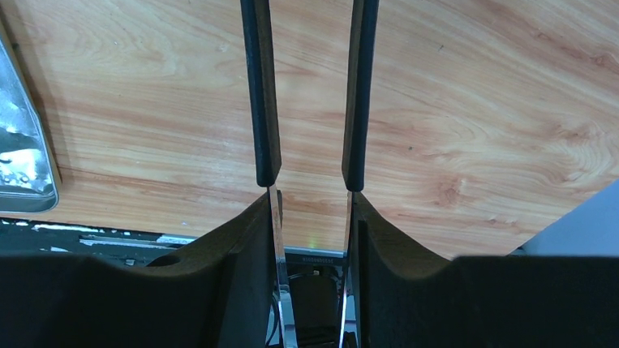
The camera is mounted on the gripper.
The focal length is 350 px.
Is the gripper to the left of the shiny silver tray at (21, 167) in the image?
No

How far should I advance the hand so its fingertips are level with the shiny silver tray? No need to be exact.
5 cm

